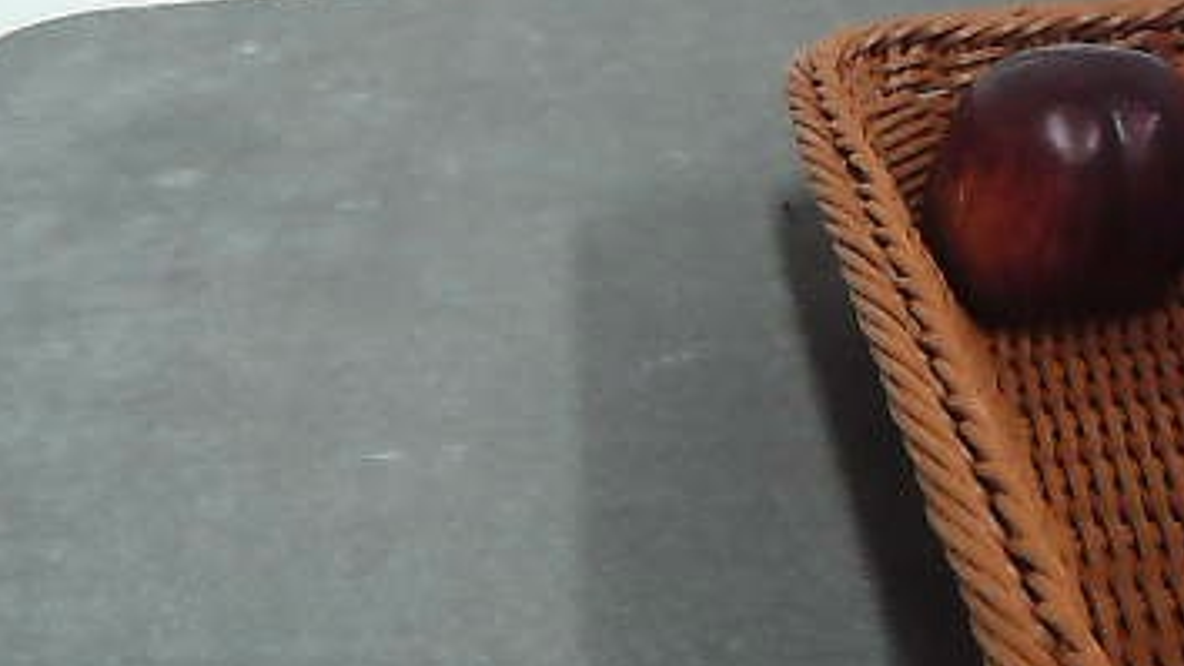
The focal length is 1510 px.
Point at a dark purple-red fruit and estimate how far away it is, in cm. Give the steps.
Pixel: (1068, 182)
Endpoints: (1065, 45), (1065, 316)
Apparent size = 316 − 45 = 271 px
True size ≈ 6.3 cm
Distance from the camera = focal length × true size ÷ apparent size = 1510 × 6.3 ÷ 271 = 35.1 cm
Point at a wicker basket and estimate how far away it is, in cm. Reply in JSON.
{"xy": [1148, 510], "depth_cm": 31.2}
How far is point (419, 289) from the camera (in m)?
0.46
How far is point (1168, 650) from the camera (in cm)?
27.9
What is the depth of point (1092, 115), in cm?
34.3
